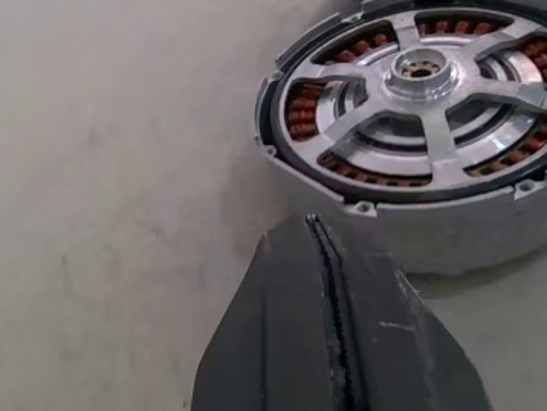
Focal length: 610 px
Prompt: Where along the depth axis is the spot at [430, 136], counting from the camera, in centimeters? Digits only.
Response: 14.7

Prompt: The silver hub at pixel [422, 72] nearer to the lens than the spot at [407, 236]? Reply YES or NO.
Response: NO

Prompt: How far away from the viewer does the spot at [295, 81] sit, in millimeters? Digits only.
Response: 175

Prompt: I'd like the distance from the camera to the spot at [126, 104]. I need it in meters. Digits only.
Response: 0.232

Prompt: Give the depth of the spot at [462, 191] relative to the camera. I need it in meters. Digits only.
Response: 0.135

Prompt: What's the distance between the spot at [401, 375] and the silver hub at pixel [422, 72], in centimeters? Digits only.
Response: 11.5

